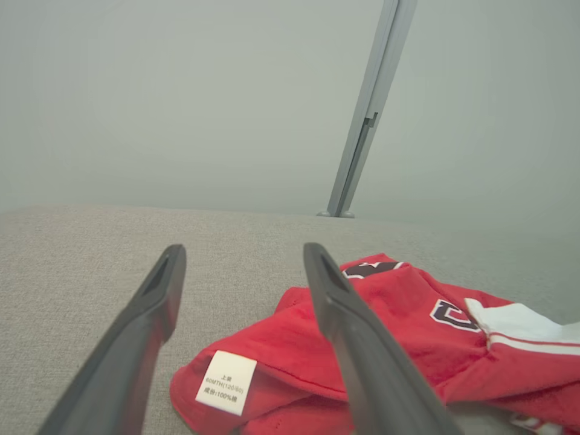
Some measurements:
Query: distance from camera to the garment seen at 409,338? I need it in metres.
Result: 0.215 metres.
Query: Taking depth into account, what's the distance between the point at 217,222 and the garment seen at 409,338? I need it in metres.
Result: 0.303 metres.
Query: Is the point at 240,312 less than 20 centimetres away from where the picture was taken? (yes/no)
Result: No.
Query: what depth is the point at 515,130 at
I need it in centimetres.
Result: 82.9 centimetres.
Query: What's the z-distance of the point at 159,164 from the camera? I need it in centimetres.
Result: 68.7 centimetres.
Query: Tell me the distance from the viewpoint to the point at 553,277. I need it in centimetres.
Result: 45.6 centimetres.
